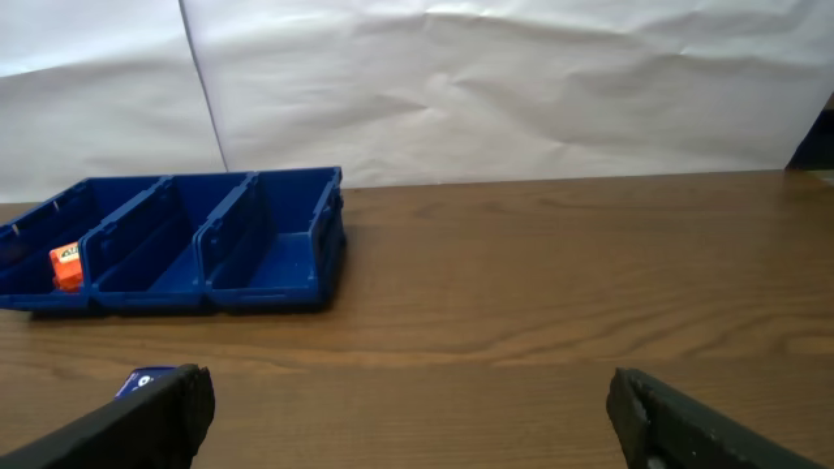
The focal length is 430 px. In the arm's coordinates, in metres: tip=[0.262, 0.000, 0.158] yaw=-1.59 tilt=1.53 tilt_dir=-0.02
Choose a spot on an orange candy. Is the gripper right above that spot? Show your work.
Orange candy: at (64, 267)
Where the gripper would land: below the picture
Gap right in the picture ~ -0.327 m
Gap up in the picture ~ 0.240 m
Picture right, in the arm's axes = (cos(yaw), sin(yaw)) = (cos(-1.59), sin(-1.59)) = (-0.019, -1.000)
Picture up, in the arm's axes = (-sin(yaw), cos(yaw)) = (1.000, -0.019)
Move = gap right * picture right + gap up * picture up = -0.327 * (-0.019, -1.000) + 0.240 * (1.000, -0.019) = (0.246, 0.322) m
Target = tip + move = (0.262, 0.000) + (0.246, 0.322) = (0.508, 0.322) m
Distance to move = sqrt(0.246**2 + 0.322**2) = 0.405 m
Lined up (within 0.02 m)? 0.405 >= 0.02, so no
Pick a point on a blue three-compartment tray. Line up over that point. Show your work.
Blue three-compartment tray: at (313, 280)
Where the gripper would land: below the picture
Gap right in the picture ~ -0.094 m
Gap up in the picture ~ 0.214 m
Picture right, in the arm's axes = (cos(yaw), sin(yaw)) = (cos(-1.59), sin(-1.59)) = (-0.019, -1.000)
Picture up, in the arm's axes = (-sin(yaw), cos(yaw)) = (1.000, -0.019)
Move = gap right * picture right + gap up * picture up = -0.094 * (-0.019, -1.000) + 0.214 * (1.000, -0.019) = (0.216, 0.090) m
Target = tip + move = (0.262, 0.000) + (0.216, 0.090) = (0.478, 0.090) m
Distance to move = sqrt(0.216**2 + 0.090**2) = 0.234 m
Lined up to begin with (within 0.02 m)? 0.234 >= 0.02, so no
